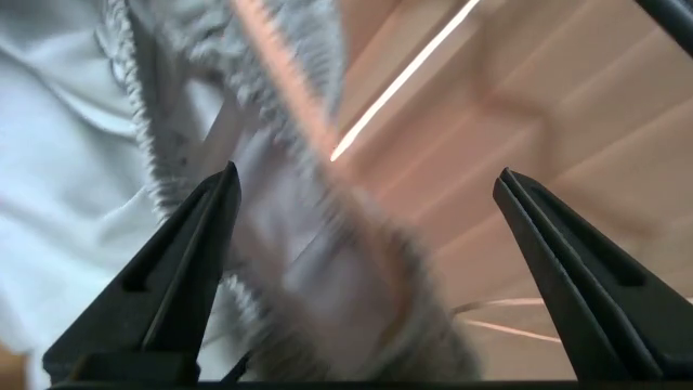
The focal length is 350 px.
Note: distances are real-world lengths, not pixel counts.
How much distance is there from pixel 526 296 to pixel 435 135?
295 mm

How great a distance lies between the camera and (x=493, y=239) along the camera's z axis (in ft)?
1.784

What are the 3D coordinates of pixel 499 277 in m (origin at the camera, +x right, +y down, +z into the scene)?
(0.252, 0.134, 0.565)

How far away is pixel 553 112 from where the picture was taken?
1.384ft

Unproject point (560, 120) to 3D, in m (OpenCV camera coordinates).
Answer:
(0.261, -0.091, 0.419)

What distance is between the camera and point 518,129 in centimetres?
45.3

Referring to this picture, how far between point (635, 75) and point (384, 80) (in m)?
0.293

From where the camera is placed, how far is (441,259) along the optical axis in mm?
615

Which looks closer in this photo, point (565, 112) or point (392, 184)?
point (565, 112)

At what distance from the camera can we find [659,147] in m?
0.377

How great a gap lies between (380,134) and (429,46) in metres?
0.154

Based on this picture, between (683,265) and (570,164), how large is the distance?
0.179 m

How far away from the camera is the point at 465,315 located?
0.635 meters

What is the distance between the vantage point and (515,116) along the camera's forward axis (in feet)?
1.477

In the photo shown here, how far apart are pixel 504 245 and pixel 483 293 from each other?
106mm

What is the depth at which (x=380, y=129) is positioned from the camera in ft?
1.832

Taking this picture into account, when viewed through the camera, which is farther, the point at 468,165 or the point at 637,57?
the point at 468,165

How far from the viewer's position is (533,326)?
0.566 metres

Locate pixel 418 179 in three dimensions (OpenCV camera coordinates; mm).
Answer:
(119, -26, 567)

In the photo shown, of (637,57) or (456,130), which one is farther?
(456,130)

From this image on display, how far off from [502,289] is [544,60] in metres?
0.355
